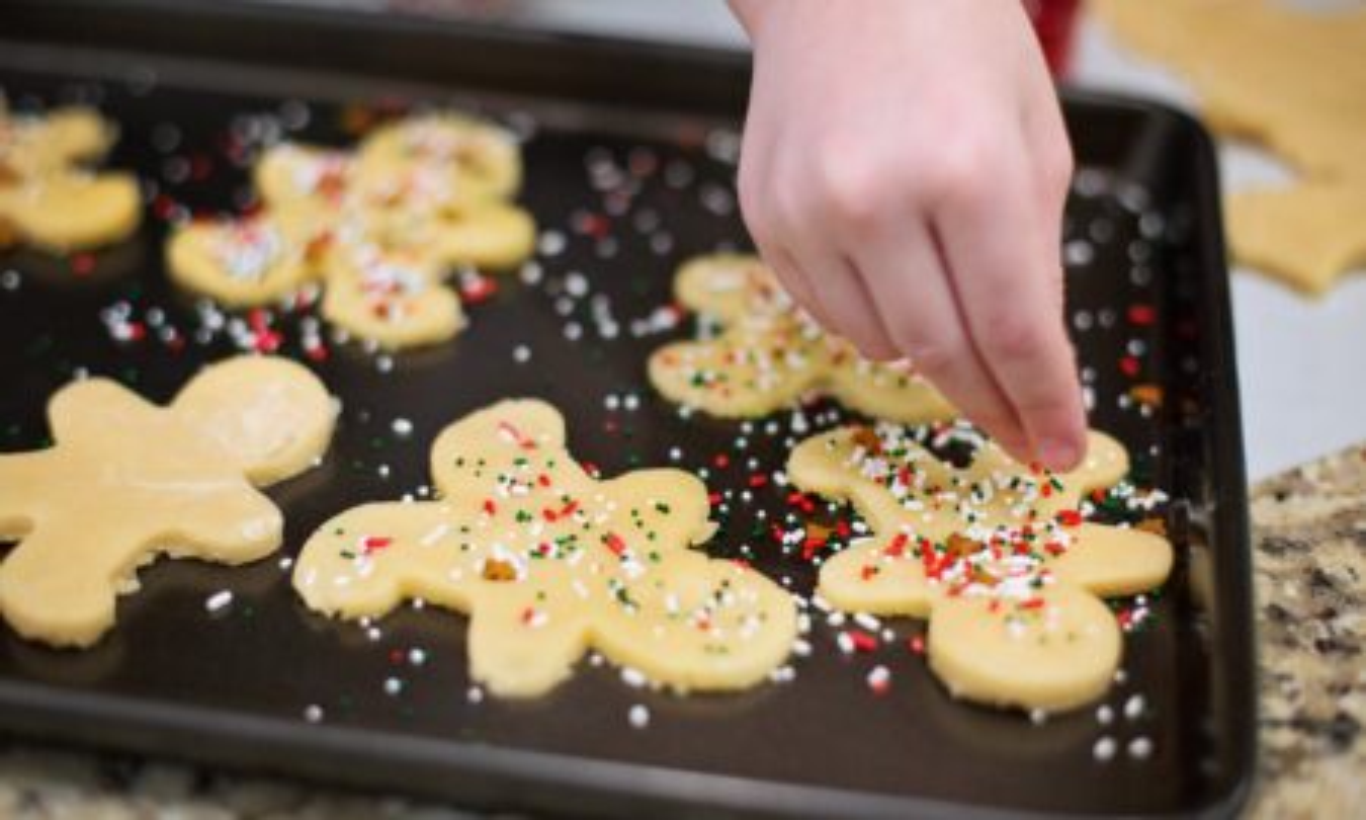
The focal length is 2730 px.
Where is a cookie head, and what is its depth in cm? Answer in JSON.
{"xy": [259, 414], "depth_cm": 54.3}
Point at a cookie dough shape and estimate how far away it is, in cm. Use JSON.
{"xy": [557, 566], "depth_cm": 50.6}
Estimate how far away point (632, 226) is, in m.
0.621
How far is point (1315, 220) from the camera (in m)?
0.625
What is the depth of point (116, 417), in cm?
53.8
